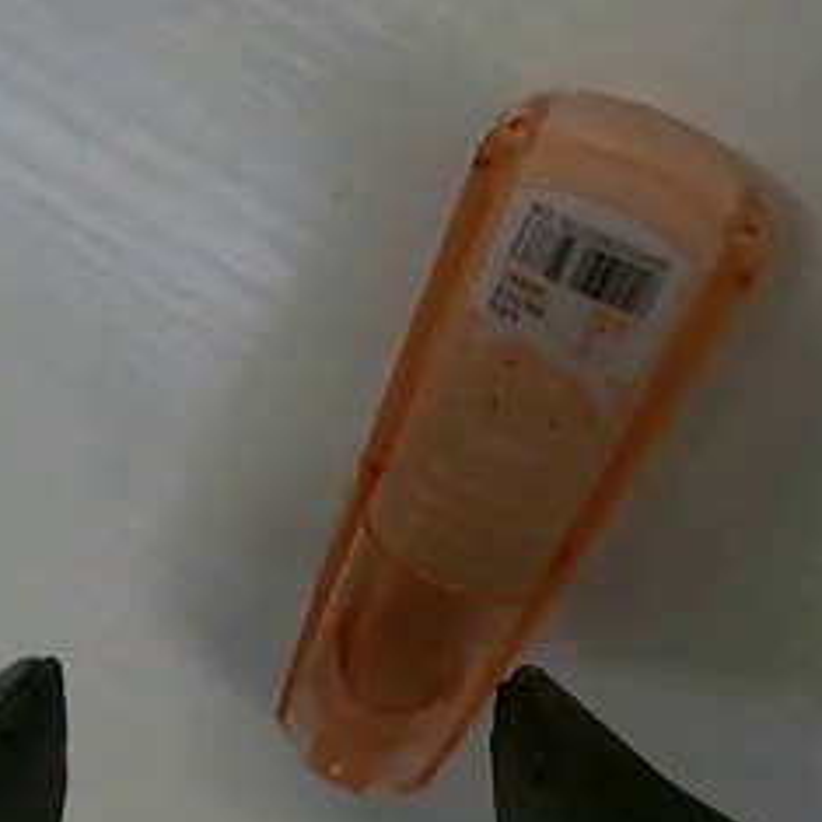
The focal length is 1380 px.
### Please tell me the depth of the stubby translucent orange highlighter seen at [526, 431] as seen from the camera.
around 13 centimetres

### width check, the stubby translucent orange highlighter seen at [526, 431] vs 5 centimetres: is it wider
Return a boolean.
false

